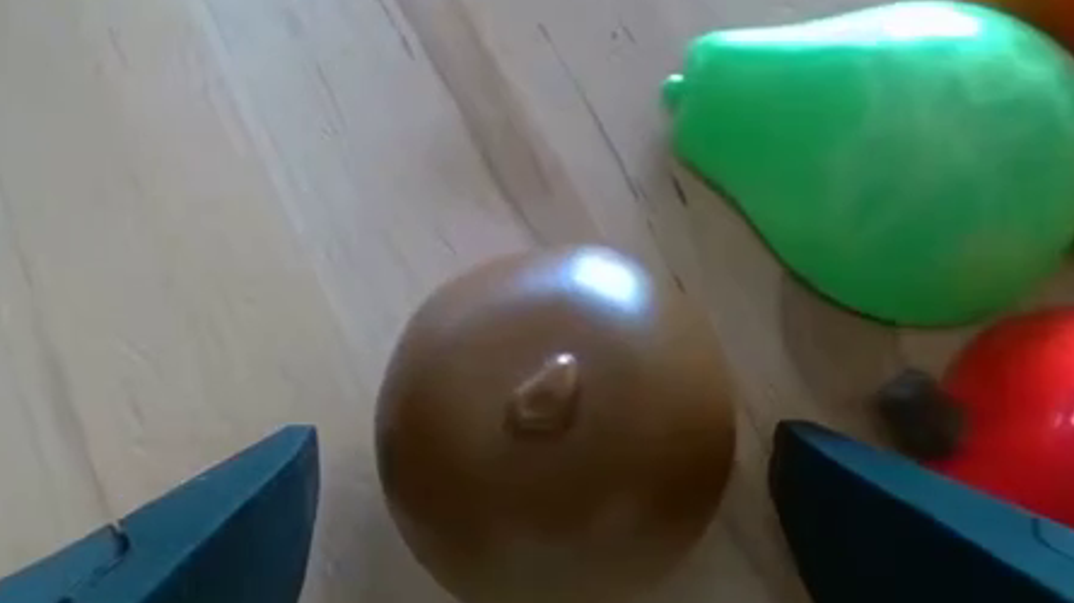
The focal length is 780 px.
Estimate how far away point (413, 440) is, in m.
0.09
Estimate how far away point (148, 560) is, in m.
0.07
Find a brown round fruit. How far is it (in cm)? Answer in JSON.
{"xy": [553, 413], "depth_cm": 8.4}
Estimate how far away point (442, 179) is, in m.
0.13
